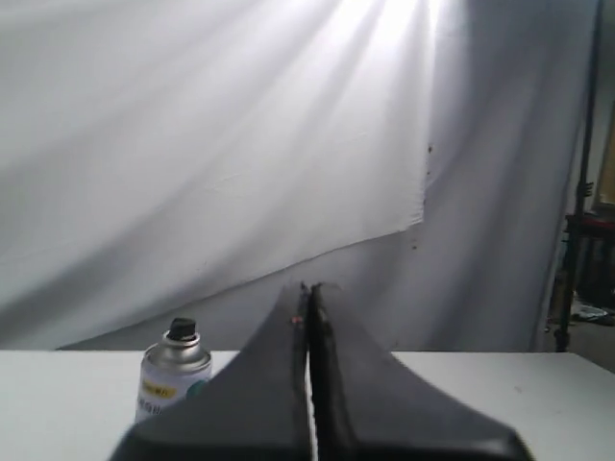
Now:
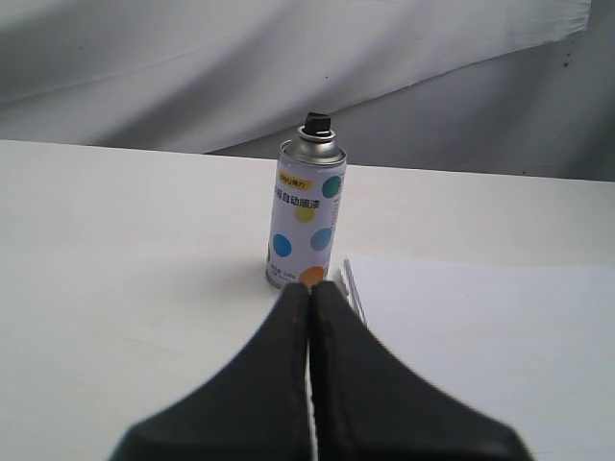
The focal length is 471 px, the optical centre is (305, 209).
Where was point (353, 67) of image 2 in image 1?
[231, 253]
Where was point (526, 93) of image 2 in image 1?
[386, 273]
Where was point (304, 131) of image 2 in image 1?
[169, 336]
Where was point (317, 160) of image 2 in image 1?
[182, 366]
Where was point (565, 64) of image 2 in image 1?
[414, 247]
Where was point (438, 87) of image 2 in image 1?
[311, 269]
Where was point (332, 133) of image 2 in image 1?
[196, 336]
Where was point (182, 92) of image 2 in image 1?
[49, 282]
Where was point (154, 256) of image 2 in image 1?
out of view
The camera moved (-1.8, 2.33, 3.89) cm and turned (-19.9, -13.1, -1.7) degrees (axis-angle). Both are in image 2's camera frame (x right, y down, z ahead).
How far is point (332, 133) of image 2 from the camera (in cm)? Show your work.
Match in image 1: (196, 336)
Lens distortion: small
With the camera's turn undone = (196, 336) rotated by (19.9, 13.1, 1.7) degrees = (307, 166)
Shift in y = 166 - 133 = 33 px
Pixels from centre = 166 - 209 = -43 px
Depth = (focal length · move down - pixels from centre · move ahead) / shift = (471 · 2.33 - (-43) · 3.89) / 33 = (1097.43 - (-167.27)) / 33 = 1264.7 / 33 = 38.3 cm
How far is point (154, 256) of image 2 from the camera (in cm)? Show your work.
Match in image 1: out of view, so can't triangulate
Depth by eye ≈ 46.1 cm
